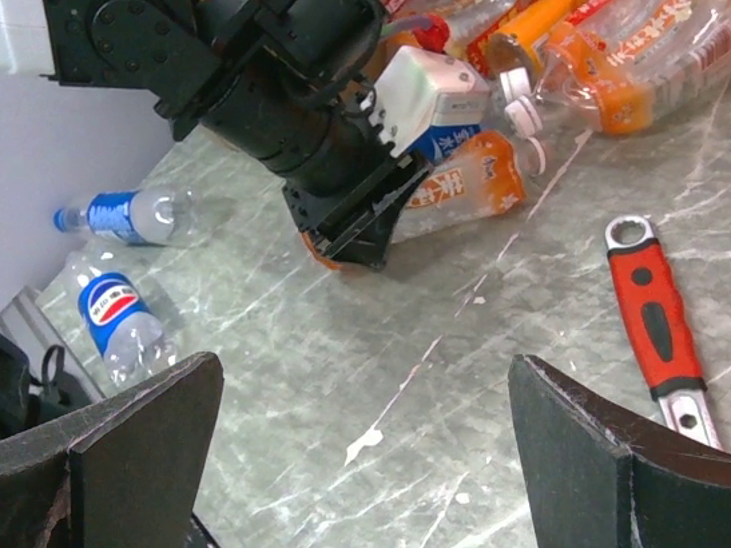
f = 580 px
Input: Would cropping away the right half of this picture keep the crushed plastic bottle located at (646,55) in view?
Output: no
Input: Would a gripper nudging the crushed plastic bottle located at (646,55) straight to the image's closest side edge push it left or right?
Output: right
